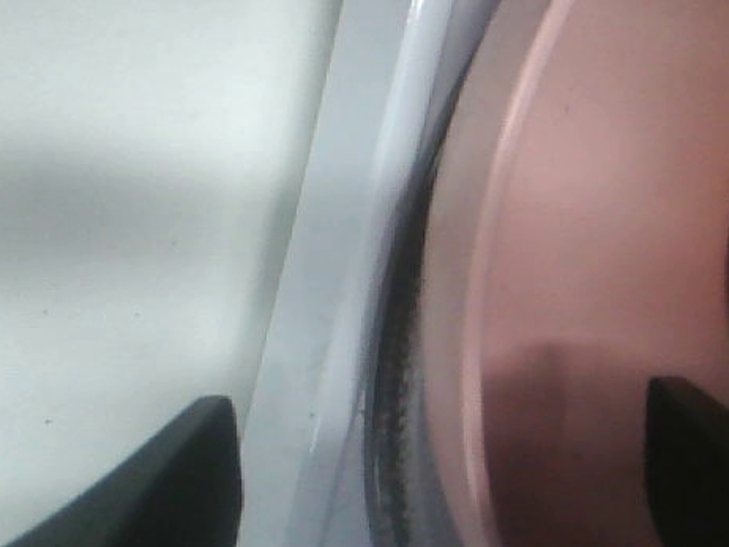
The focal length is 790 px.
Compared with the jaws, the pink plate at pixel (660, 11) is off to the right.
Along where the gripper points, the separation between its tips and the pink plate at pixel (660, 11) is 5.8 centimeters.
